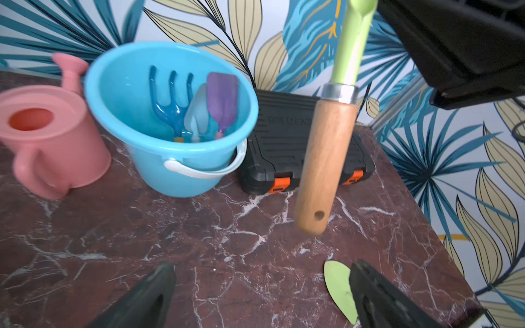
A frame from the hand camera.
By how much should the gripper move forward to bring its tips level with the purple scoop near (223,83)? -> Approximately 29.9cm.
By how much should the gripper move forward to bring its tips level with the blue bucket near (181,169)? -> Approximately 12.2cm.
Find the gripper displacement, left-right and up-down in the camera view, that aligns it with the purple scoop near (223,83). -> Left: 7.1cm, up: 5.8cm.
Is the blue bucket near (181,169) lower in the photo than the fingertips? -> No.
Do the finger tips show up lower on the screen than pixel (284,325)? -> No.
